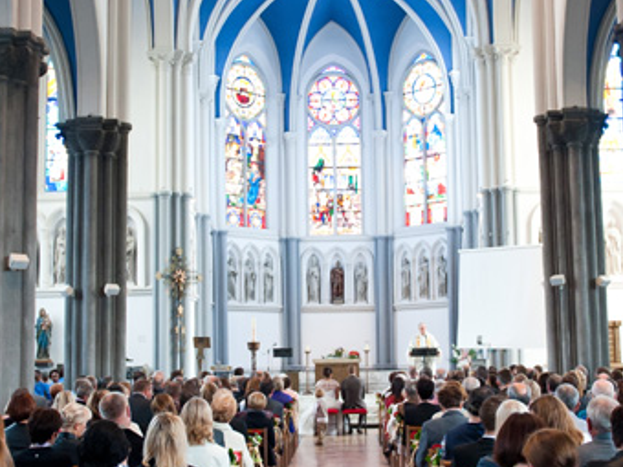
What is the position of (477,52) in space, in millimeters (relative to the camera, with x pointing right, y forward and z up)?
(4484, 27708, 4902)

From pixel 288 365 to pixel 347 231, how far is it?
5.89 meters

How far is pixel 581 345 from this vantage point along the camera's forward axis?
17939 mm

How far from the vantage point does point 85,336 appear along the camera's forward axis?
17843mm

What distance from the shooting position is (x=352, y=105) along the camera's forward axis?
132ft

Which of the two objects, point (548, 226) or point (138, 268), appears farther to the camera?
point (138, 268)

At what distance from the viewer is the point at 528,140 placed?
95.6 feet

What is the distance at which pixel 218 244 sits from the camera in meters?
36.5

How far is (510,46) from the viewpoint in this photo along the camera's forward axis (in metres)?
27.2

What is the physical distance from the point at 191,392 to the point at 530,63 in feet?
61.0

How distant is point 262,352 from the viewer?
125ft

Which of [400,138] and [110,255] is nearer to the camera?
[110,255]

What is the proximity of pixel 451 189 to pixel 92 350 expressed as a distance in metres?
21.2

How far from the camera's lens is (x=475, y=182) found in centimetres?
3244

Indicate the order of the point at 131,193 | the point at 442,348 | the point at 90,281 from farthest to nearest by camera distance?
the point at 442,348, the point at 131,193, the point at 90,281

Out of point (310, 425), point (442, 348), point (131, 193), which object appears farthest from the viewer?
point (442, 348)

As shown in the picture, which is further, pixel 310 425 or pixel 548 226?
pixel 310 425

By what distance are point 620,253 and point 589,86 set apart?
41.2 feet

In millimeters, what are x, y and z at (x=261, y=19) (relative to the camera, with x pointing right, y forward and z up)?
(-1903, 38987, 8122)

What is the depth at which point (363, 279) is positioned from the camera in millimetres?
39381

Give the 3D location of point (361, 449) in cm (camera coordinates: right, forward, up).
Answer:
(88, 1781, -374)

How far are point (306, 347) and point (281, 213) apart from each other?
205 inches

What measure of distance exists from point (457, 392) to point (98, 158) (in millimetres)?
10446
